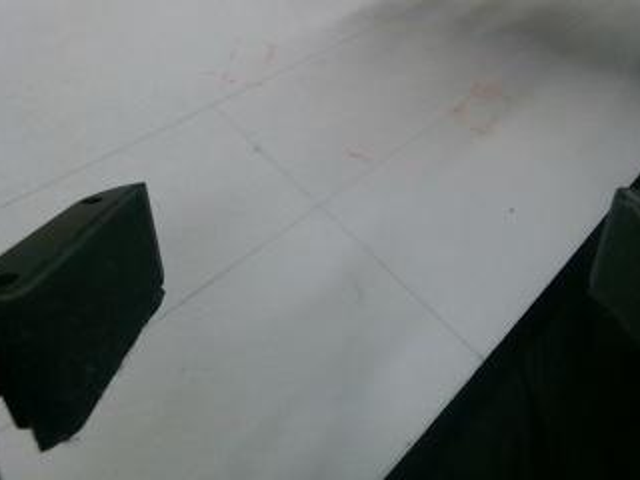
> Where along the depth axis is the spot at pixel 251,329, counting from the camera?
18.7 centimeters
> Compute the norm of the vector from the spot at pixel 3,211 to the spot at pixel 239,235.
10.7 centimeters
> I need to know which of the spot at pixel 239,235 and the spot at pixel 57,283 is farther from the camera.
The spot at pixel 239,235
